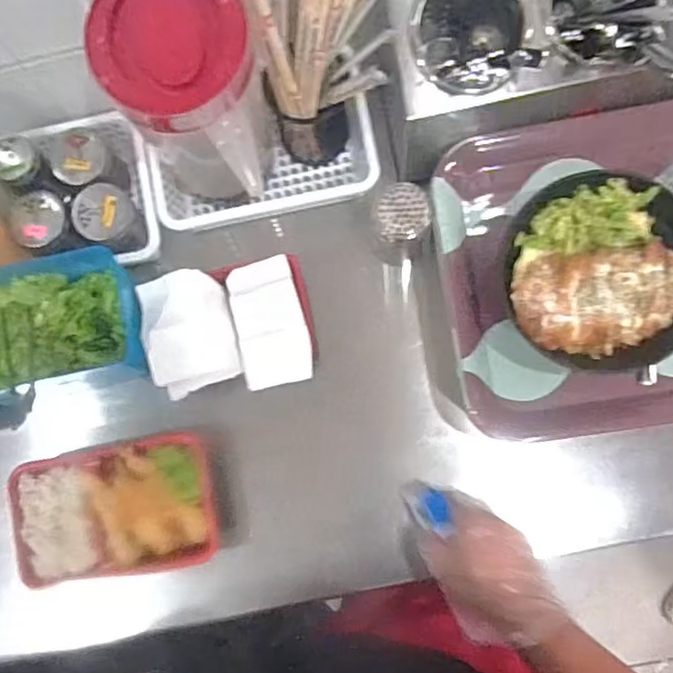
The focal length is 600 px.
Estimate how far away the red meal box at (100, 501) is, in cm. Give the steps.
Edge pixels: (12, 525), (214, 495)
Actual size ≈ 23.1 cm
Size in pixels = √((214 − 12)² + (525 − 495)²) = 204 px
Distance = focal length × actual size ÷ size in pixels = 600 × 23.1 ÷ 204 = 67.9 cm
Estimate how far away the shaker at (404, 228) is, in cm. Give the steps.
Edge pixels: (400, 182), (400, 264)
Actual size ≈ 9.1 cm
Size in pixels = 264 − 182 = 82 px
Distance = focal length × actual size ÷ size in pixels = 600 × 9.1 ÷ 82 = 66.6 cm
